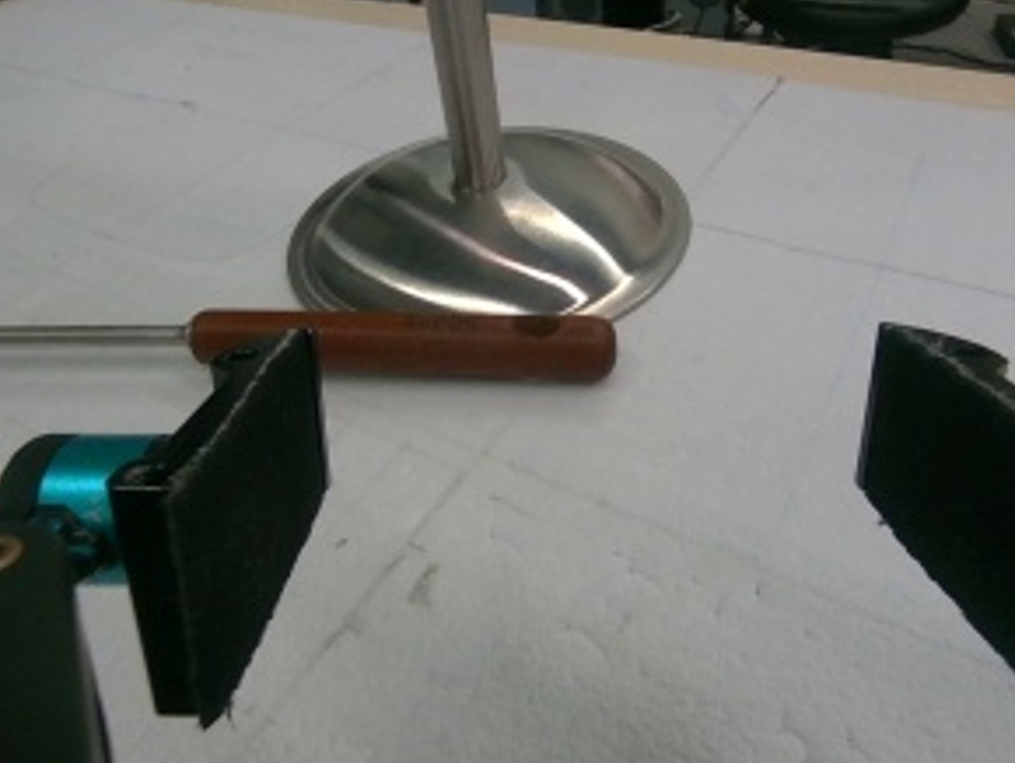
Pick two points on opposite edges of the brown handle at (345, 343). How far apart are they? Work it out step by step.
True size ≈ 12.2 cm
Endpoints: (190, 340), (613, 349)
Size in the image = √((613 - 190)² + (349 - 340)²) = 423 px
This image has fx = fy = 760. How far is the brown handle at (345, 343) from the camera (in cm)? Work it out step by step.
Distance = focal length · true size / size in the image = 760 · 12.2 / 423 = 21.9 cm
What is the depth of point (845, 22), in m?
0.970
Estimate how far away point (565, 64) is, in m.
0.388
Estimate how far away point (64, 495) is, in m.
0.073
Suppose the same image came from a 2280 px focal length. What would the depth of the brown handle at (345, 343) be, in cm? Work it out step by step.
Distance = focal length · true size / size in the image = 2280 · 12.2 / 423 = 65.8 cm
